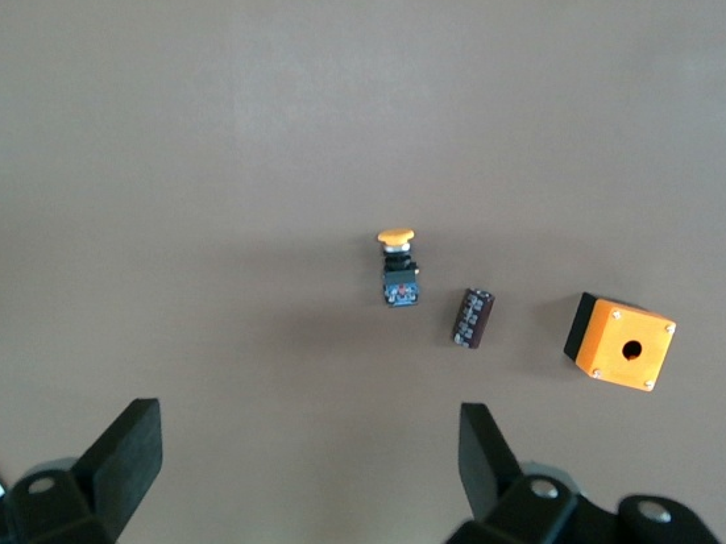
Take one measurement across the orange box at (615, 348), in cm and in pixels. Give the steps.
Physical size ~ 8.2 cm
Opposite edges: (605, 380), (630, 305)
Size in pixels = sqrt((630 - 605)**2 + (380 - 305)**2) = 79 px
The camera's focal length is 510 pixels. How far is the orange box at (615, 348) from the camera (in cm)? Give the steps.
Depth = focal length * physical size / size in pixels = 510 * 8.2 / 79 = 52.9 cm
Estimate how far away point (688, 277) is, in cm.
57.4
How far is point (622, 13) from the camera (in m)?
0.53
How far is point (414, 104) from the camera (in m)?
0.54
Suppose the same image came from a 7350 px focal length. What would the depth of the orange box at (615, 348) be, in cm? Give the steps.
Depth = focal length * physical size / size in pixels = 7350 * 8.2 / 79 = 762.9 cm
